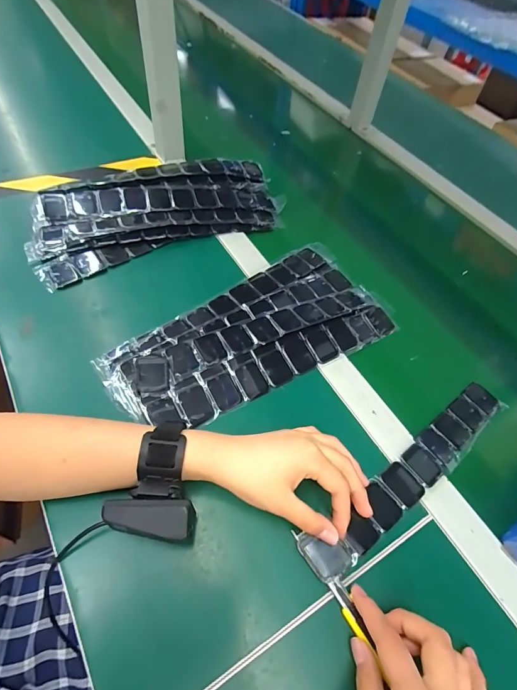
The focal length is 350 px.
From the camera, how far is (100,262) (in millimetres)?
474

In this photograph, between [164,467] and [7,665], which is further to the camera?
[7,665]

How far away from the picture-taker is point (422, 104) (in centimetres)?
79.6

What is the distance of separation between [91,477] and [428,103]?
953mm

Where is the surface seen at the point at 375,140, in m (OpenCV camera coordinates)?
(0.258, -0.444, 0.797)

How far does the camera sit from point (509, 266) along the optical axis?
140.2cm

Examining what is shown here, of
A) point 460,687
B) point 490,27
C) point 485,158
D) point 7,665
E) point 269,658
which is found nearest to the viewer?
point 460,687

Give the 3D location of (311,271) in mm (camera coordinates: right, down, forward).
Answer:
(74, -102, 500)

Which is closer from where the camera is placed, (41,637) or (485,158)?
(41,637)

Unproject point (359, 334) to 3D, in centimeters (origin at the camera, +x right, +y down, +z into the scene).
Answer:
(12.9, -1.2, 44.7)

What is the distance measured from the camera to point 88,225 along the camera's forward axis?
0.477 metres

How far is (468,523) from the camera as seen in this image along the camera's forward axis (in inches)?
12.43

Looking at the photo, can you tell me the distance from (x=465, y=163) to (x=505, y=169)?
0.079 metres

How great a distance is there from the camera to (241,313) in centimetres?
43.3

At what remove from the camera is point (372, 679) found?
0.225 meters

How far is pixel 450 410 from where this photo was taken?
1.292 ft

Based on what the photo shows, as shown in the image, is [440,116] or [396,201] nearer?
[440,116]

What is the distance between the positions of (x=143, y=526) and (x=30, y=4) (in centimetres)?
150.9

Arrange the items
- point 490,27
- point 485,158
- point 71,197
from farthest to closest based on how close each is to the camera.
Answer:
point 490,27
point 485,158
point 71,197

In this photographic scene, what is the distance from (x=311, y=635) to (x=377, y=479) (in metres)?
0.141

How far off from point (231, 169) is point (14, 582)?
605 mm

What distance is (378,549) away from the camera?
0.297m

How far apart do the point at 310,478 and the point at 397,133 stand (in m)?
0.859
